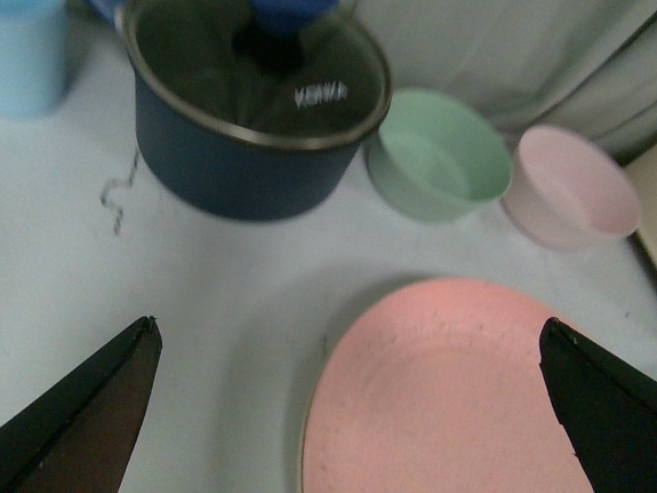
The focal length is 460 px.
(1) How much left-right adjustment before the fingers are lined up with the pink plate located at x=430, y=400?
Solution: Right 7.0 cm
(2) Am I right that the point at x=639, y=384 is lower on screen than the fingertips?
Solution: Yes
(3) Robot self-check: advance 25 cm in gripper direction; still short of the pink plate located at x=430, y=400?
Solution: No
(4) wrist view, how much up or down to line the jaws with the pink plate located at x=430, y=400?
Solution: Down 15.7 cm
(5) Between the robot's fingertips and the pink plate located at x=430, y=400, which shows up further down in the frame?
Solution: The pink plate located at x=430, y=400
